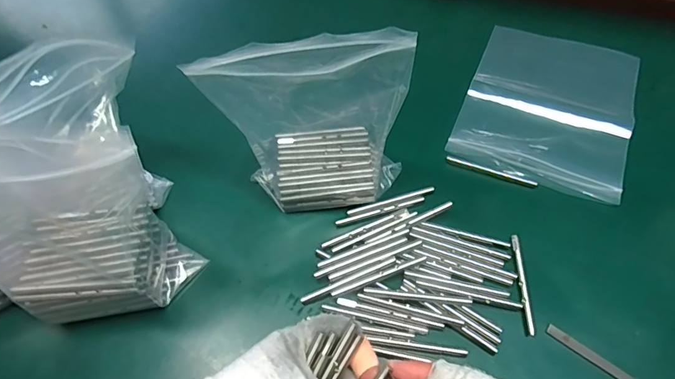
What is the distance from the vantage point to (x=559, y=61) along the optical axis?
0.471m

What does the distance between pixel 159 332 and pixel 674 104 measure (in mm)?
507

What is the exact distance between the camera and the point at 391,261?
34.3cm

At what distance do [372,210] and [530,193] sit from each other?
13.8 centimetres

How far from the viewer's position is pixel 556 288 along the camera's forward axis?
33.7 centimetres

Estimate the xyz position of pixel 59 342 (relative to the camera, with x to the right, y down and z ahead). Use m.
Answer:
(-0.216, 0.118, 0.339)

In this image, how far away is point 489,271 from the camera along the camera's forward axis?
34.2 cm

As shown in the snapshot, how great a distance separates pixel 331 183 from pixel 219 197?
0.107m

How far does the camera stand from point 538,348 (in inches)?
12.31

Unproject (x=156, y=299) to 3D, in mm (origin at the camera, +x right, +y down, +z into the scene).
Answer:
(-135, 82, 328)

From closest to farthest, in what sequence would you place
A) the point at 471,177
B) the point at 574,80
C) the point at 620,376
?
the point at 620,376 → the point at 471,177 → the point at 574,80

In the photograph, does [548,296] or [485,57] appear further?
[485,57]

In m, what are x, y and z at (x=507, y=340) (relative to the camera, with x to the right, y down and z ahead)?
(0.121, 0.107, 0.315)

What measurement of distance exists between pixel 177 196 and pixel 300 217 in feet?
0.384

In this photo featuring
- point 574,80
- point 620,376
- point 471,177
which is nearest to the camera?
point 620,376

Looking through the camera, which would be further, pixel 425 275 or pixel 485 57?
pixel 485 57

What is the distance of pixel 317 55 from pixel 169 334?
0.233 meters

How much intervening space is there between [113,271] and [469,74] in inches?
14.59

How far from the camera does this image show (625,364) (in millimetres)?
306

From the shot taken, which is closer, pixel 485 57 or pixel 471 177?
pixel 471 177

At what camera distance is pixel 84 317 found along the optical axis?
12.68 inches

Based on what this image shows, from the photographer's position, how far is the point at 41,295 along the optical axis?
0.957 feet

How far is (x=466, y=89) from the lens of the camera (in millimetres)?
440
